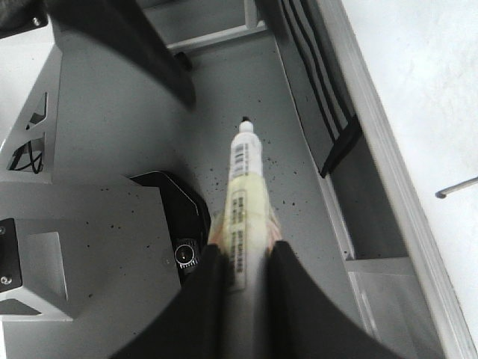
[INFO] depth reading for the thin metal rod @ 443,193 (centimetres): 24.5
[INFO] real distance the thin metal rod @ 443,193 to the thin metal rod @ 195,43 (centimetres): 110.1
